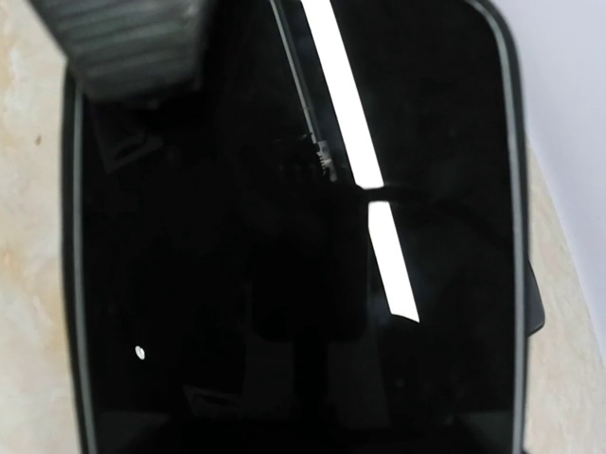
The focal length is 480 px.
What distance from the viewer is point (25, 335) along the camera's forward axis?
0.165 meters

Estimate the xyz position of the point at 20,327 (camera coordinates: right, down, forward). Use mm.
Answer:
(-104, 38, 165)

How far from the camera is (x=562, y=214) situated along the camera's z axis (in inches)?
20.76

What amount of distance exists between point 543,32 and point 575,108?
0.326ft

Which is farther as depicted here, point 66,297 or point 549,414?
point 549,414

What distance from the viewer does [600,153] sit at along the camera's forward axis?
0.486 meters

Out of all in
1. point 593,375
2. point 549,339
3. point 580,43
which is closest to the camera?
point 549,339

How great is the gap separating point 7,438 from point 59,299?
5.6 cm

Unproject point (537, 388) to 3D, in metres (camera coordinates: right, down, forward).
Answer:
(0.200, 0.135, 0.368)

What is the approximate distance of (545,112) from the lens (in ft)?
1.735

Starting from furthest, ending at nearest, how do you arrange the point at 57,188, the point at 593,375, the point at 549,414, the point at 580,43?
the point at 580,43
the point at 593,375
the point at 549,414
the point at 57,188

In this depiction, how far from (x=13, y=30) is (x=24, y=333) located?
0.138m

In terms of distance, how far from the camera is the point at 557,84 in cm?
51.4

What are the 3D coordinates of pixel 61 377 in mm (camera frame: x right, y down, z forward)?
(-90, 57, 168)

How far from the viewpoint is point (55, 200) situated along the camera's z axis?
0.616 ft

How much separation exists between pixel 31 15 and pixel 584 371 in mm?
539

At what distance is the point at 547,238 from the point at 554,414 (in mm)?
179

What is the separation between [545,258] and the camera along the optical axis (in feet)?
1.472

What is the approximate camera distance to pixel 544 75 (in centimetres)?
52.3

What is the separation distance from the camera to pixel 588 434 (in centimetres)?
40.7

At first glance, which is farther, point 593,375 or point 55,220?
point 593,375

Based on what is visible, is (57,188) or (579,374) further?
(579,374)

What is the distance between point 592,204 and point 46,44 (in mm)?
546
